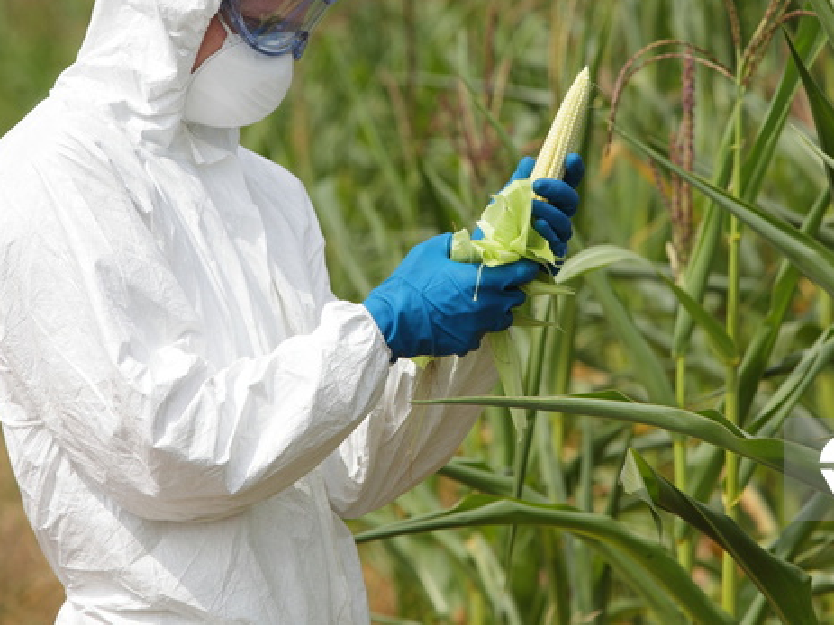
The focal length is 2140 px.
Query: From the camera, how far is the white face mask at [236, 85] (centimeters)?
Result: The camera is 212.7 centimeters from the white face mask at [236, 85].
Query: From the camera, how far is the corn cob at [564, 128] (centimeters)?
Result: The camera is 209.7 centimeters from the corn cob at [564, 128].
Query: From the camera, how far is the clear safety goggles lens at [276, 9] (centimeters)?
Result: The camera is 212.6 centimeters from the clear safety goggles lens at [276, 9].
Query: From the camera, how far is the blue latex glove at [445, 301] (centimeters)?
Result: The camera is 205.1 centimeters from the blue latex glove at [445, 301].
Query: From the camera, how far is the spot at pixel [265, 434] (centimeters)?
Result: The camera is 197.3 centimeters from the spot at pixel [265, 434].
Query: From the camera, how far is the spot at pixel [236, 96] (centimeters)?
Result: The camera is 213.2 centimeters from the spot at pixel [236, 96].
